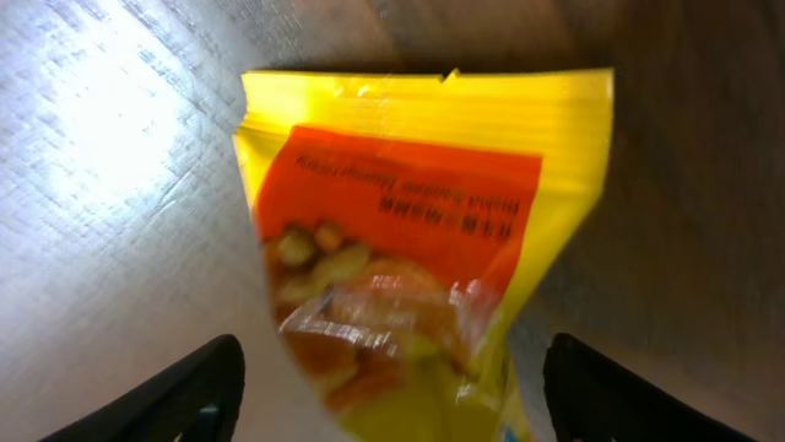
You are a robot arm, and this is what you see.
* **horizontal and vertical end effector correction for the packet at pixel (417, 246):** 0.4 cm to the right / 4.5 cm up.
